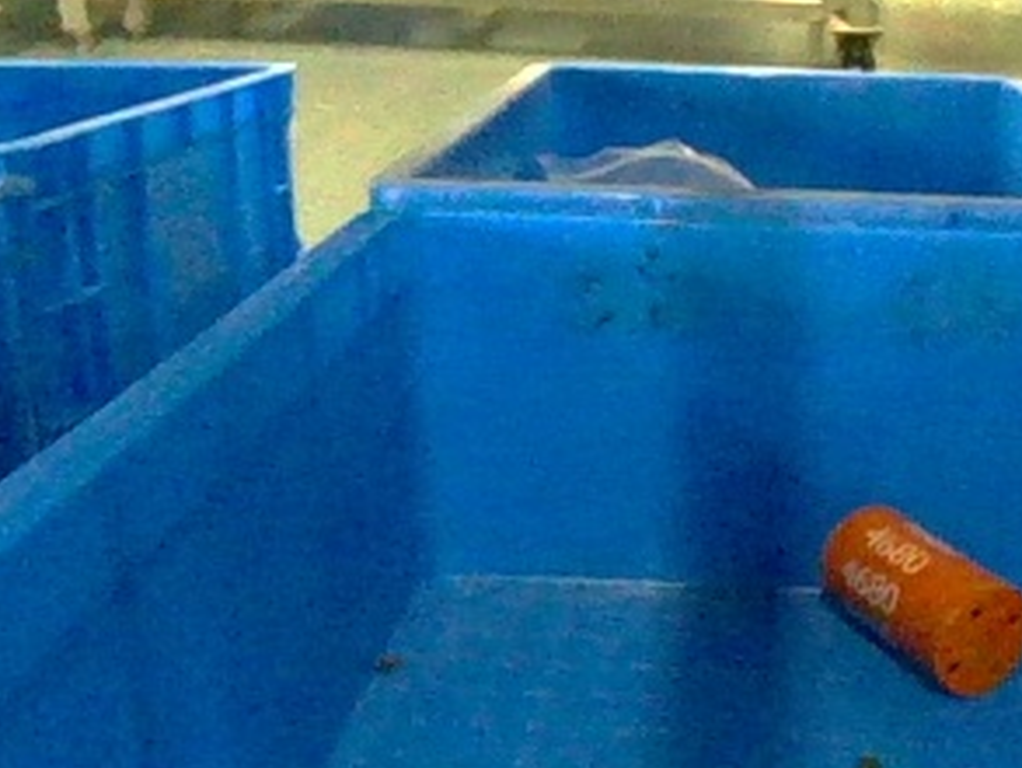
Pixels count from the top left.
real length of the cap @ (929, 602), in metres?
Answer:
about 0.089 m
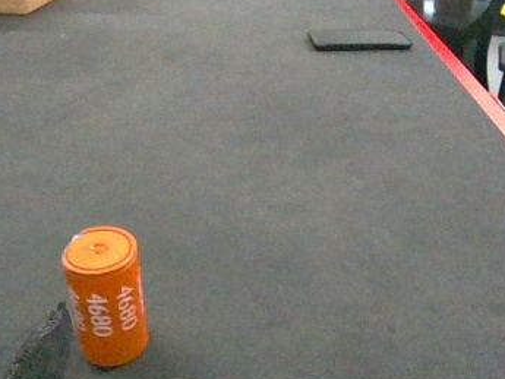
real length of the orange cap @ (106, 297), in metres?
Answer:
about 0.091 m
